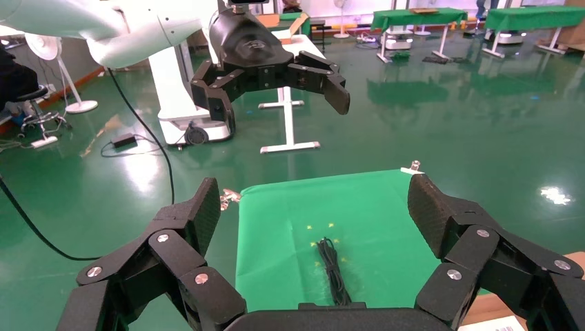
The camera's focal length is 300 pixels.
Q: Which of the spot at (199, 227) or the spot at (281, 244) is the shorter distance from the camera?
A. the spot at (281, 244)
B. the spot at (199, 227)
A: B. the spot at (199, 227)
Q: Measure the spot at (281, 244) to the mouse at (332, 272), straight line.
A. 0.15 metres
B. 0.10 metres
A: A. 0.15 metres
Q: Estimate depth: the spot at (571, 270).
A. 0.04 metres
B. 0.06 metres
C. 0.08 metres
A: C. 0.08 metres
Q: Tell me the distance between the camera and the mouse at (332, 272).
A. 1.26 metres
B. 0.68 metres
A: B. 0.68 metres
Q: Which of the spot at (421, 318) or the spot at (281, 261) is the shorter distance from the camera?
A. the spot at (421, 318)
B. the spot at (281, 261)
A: A. the spot at (421, 318)
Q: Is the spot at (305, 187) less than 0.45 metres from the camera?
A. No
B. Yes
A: A. No
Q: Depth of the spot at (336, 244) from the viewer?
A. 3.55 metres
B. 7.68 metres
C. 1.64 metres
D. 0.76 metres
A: D. 0.76 metres
